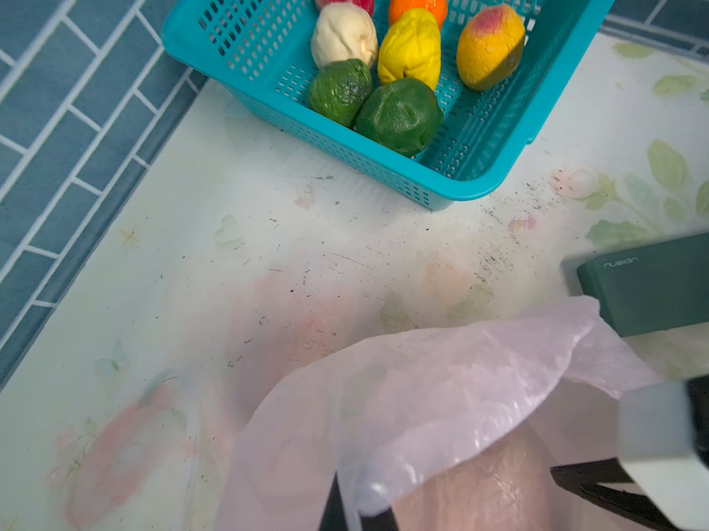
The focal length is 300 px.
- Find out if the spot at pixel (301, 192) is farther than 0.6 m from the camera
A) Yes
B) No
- B
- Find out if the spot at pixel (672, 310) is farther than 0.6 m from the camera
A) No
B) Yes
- A
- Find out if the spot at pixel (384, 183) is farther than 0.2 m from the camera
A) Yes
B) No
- A
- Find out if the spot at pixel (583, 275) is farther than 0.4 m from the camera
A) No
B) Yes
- A
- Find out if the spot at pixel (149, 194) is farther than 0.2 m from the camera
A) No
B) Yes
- B
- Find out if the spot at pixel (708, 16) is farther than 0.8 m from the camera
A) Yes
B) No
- B
